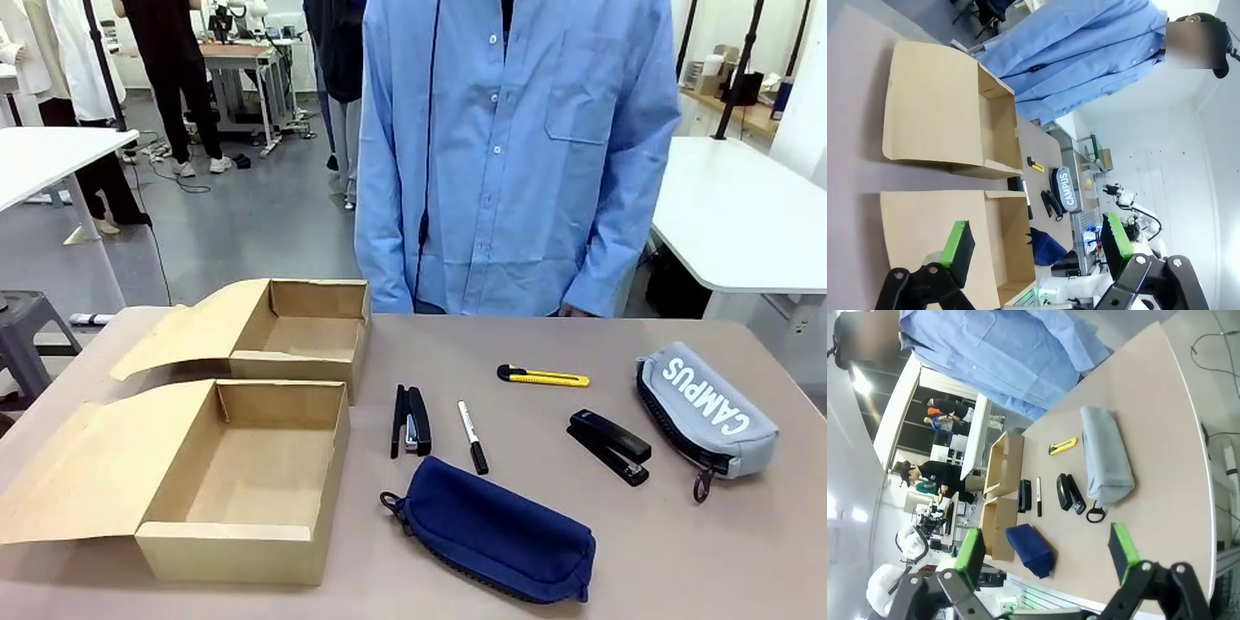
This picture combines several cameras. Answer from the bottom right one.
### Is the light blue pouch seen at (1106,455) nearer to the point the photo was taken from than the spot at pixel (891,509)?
yep

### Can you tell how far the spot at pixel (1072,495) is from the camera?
approximately 57 cm

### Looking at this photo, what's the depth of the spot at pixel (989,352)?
approximately 68 cm

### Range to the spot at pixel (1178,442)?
approximately 35 cm

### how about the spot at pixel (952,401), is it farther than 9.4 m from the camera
nope

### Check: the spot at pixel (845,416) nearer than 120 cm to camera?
nope

